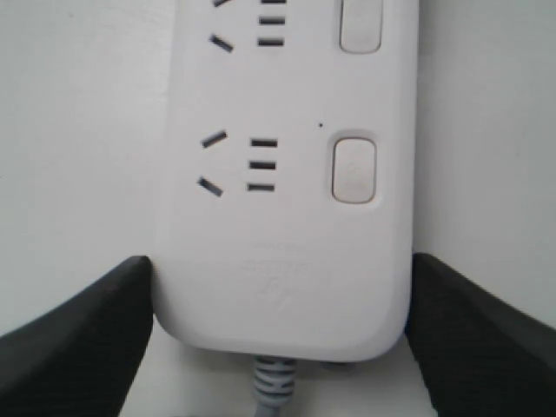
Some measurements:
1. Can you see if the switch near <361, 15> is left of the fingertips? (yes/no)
No
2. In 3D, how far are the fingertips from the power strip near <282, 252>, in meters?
0.018
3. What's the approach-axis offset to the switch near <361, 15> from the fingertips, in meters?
0.029
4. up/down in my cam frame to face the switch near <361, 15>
up
